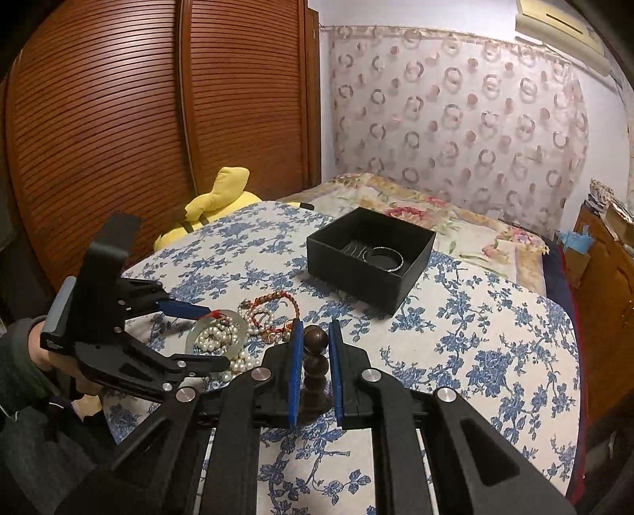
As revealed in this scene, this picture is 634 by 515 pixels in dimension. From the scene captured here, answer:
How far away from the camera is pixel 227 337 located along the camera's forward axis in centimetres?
23.0

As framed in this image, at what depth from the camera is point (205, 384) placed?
0.637 feet

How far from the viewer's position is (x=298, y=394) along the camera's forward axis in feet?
0.252

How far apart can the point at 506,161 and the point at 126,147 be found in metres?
2.282

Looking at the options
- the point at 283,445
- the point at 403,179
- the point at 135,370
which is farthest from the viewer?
the point at 403,179

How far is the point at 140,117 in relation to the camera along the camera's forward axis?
55.8 cm

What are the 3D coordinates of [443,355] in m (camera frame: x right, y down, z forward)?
(0.131, 0.090, 0.213)

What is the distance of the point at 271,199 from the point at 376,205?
0.542m

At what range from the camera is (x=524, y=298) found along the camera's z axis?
0.874 feet

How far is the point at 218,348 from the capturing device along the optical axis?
23.0cm

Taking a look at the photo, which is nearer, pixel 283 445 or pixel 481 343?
pixel 283 445

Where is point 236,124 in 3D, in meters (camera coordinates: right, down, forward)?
(-0.337, -0.609, 0.875)

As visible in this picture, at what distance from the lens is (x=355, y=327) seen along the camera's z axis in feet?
0.829

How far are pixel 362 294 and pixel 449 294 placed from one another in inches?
4.80

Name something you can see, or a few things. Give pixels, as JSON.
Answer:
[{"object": "dark bangle", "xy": [381, 259]}]

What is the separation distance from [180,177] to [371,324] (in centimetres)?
90.4

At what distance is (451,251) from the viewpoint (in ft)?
2.850

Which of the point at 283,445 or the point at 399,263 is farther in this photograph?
the point at 399,263
